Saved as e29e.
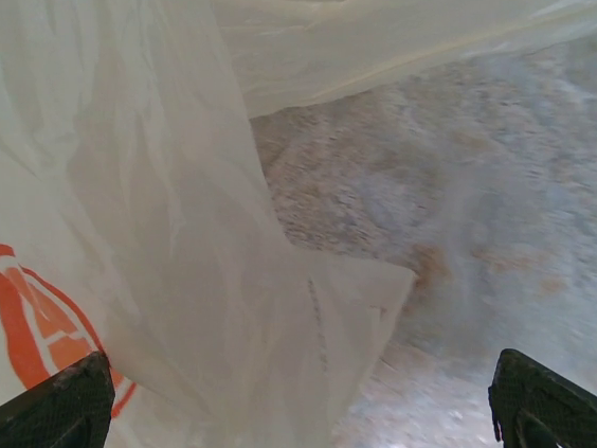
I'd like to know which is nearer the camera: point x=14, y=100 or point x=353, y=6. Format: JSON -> {"answer": "point x=353, y=6"}
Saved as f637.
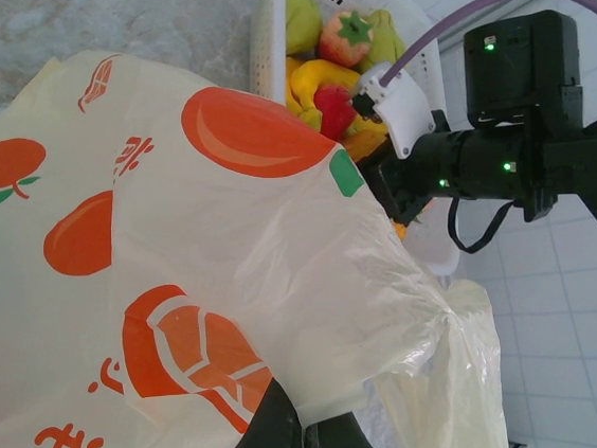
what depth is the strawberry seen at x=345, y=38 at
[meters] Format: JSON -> {"answer_m": 0.417}
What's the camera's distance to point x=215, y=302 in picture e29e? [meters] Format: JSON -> {"answer_m": 0.136}
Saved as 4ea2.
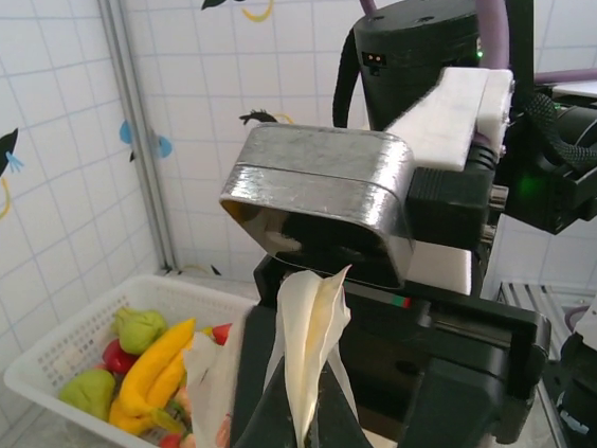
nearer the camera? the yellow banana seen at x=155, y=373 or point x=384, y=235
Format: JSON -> {"answer": "point x=384, y=235"}
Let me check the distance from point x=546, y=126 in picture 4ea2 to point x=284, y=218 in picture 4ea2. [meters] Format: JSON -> {"answer_m": 0.150}
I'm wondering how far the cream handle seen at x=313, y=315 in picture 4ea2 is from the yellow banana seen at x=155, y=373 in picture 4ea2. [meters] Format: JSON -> {"answer_m": 0.558}
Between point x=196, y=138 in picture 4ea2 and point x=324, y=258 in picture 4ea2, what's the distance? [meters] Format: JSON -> {"answer_m": 0.771}
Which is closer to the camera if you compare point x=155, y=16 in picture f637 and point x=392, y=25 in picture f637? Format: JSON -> {"answer": "point x=155, y=16 in picture f637"}
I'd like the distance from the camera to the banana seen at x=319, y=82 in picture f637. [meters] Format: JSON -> {"answer_m": 0.424}
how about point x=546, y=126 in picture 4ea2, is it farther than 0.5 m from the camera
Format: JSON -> {"answer": false}
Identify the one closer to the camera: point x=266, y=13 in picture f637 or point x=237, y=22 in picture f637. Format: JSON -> {"answer": "point x=266, y=13 in picture f637"}
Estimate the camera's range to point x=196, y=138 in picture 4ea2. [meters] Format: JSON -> {"answer_m": 0.840}
